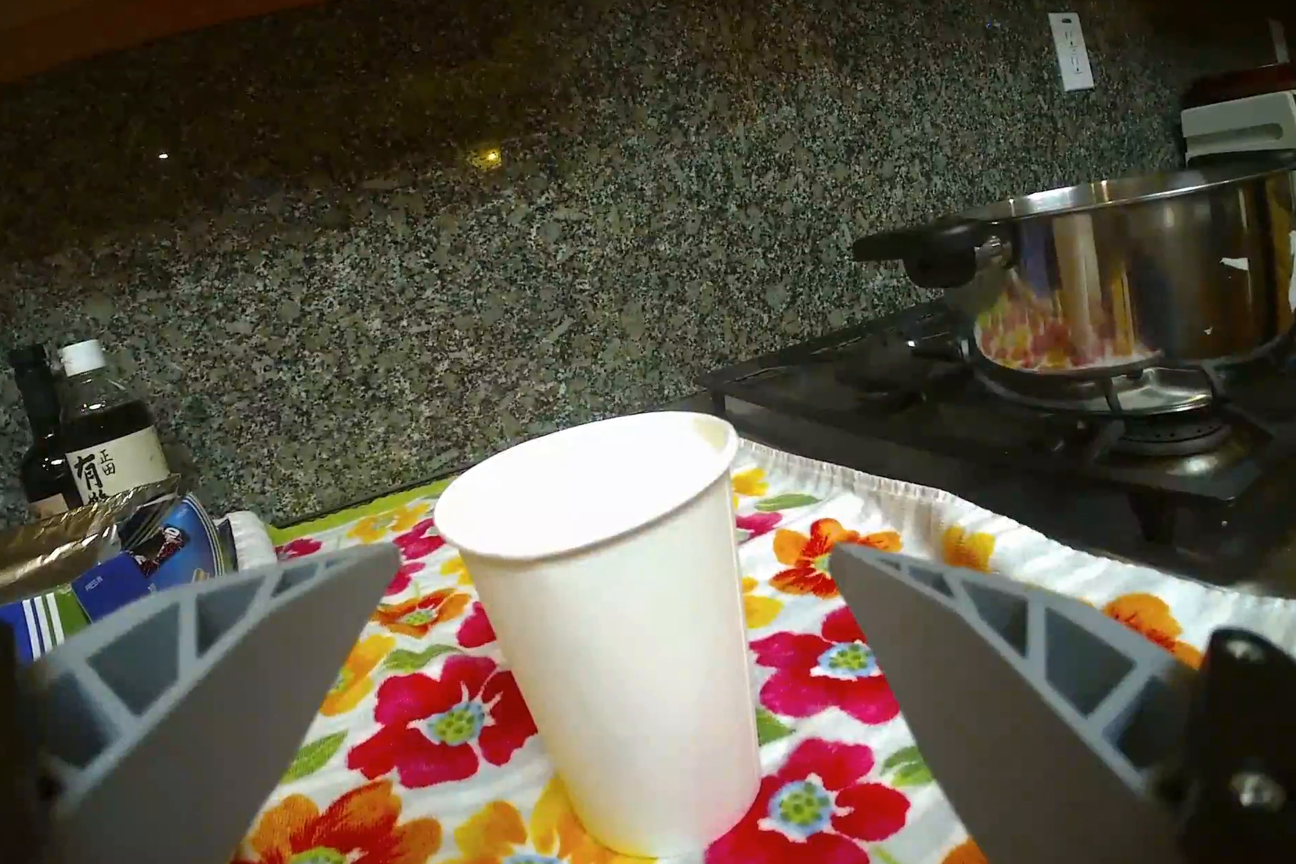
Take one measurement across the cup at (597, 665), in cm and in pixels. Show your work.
True span ≈ 12.4 cm
Opposite edges: (583, 425), (609, 846)
Span in pixels = √((609 - 583)² + (846 - 425)²) = 422 px
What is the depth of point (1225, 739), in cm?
4.5
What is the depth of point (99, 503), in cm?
34.7
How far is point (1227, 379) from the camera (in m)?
0.279
